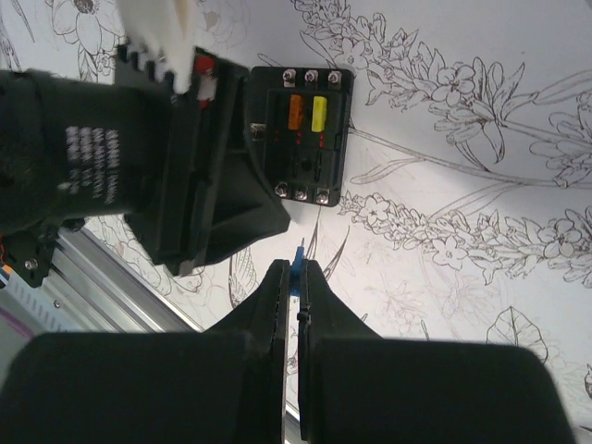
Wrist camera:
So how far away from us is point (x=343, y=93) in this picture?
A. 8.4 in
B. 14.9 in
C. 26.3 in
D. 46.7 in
A. 8.4 in
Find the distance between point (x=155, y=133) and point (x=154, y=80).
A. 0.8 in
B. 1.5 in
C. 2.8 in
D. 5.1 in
A. 0.8 in
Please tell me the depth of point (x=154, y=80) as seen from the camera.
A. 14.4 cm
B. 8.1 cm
A. 14.4 cm
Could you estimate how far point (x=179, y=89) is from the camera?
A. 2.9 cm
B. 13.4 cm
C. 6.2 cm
B. 13.4 cm
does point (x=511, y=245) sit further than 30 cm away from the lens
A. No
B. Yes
A. No
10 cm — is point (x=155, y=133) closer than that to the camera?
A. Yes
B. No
B. No
